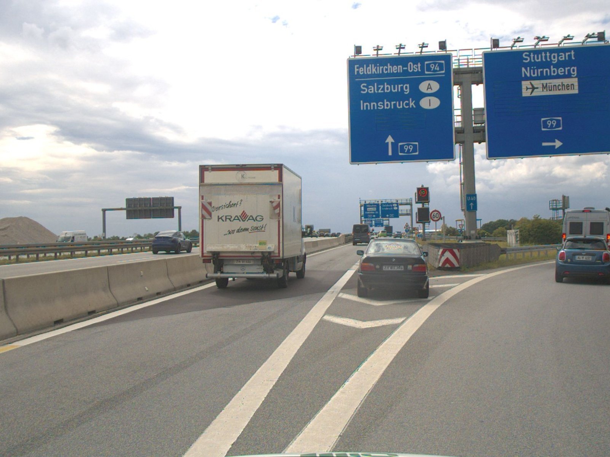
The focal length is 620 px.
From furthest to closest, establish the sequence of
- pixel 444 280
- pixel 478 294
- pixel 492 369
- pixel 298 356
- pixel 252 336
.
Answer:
pixel 444 280
pixel 478 294
pixel 252 336
pixel 298 356
pixel 492 369

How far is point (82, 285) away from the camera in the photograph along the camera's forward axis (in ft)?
38.4

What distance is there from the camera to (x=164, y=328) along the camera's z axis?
390 inches

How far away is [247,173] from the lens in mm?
15032

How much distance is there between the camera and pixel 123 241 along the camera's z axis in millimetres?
52940

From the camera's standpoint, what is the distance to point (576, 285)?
18.0 metres

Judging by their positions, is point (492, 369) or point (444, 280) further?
point (444, 280)

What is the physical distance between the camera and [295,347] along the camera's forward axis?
8.26 metres

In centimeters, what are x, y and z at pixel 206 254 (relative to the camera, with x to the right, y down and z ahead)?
(-242, 62, 1513)

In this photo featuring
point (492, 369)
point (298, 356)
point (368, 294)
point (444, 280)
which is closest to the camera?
point (492, 369)

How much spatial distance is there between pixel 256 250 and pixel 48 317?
18.8 feet

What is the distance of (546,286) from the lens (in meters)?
17.5

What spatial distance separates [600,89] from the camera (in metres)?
32.6

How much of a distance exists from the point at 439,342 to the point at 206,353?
3.21 meters

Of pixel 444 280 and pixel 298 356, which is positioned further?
pixel 444 280

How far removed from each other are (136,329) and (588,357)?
259 inches

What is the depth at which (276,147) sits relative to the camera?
14882 millimetres

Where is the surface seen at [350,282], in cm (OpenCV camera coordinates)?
(136, 155, 1848)

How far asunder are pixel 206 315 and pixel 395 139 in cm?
2422

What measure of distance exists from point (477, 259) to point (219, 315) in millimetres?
17345

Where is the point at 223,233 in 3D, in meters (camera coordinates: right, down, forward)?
(-2.00, 0.12, 15.15)

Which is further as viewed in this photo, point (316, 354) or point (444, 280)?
point (444, 280)

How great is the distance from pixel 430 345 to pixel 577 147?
92.6ft
